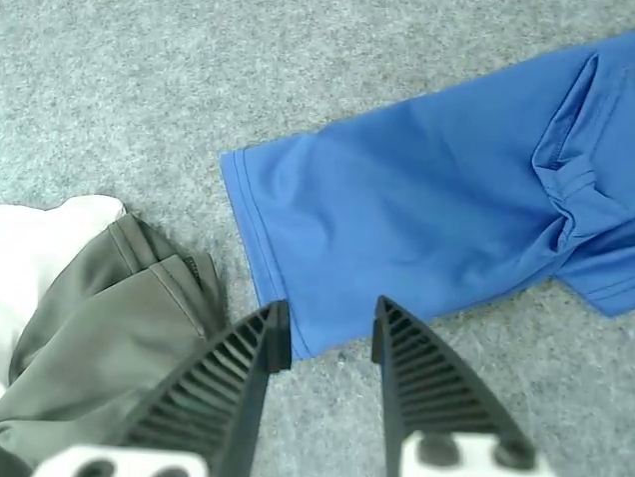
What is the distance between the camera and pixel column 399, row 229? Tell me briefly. 0.289 m from the camera.
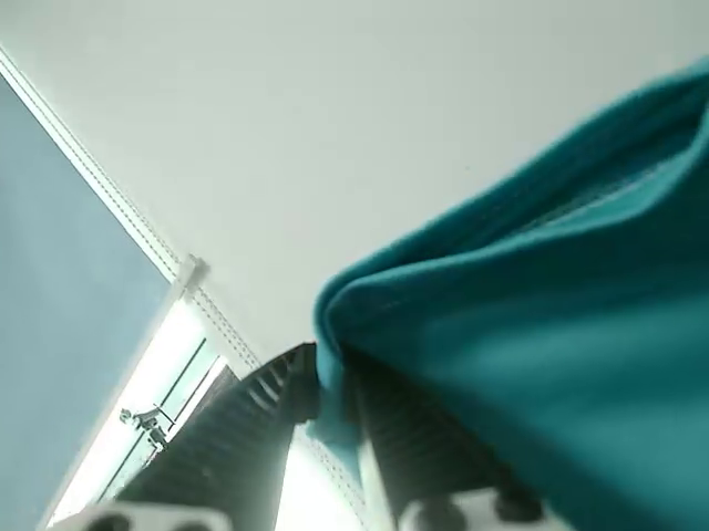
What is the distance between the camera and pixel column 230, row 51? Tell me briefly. 0.535 m from the camera.
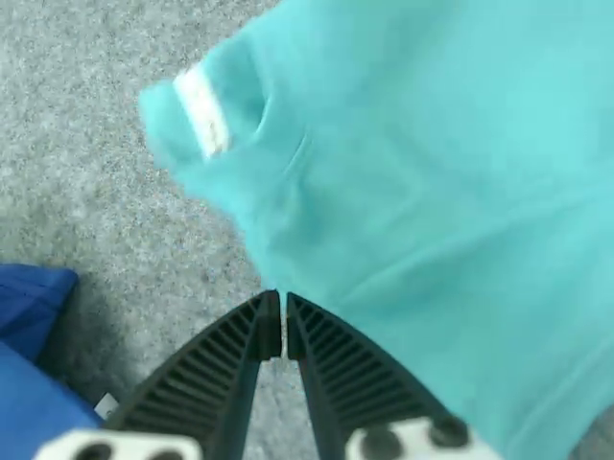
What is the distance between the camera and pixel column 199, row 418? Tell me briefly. 0.083 m from the camera.
